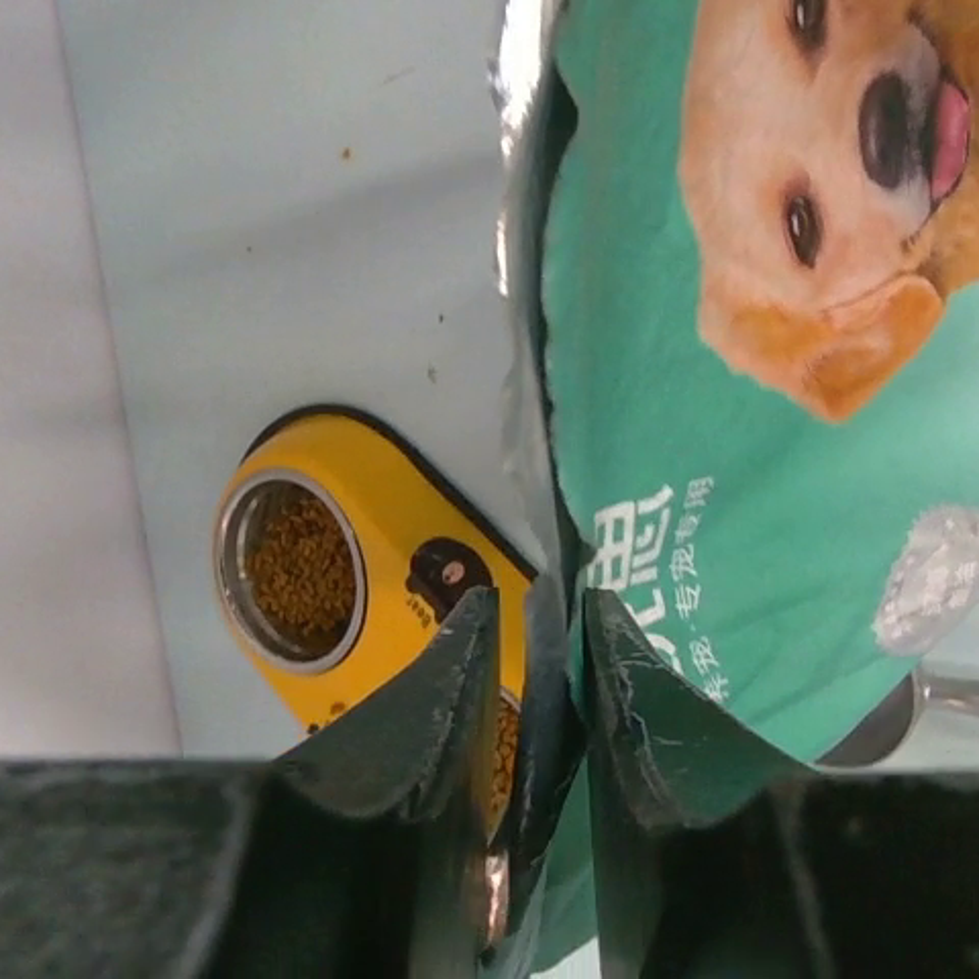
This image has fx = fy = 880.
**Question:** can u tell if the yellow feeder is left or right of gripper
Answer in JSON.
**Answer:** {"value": "left"}

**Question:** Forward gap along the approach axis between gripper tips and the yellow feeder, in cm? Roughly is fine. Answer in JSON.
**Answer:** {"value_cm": 23}

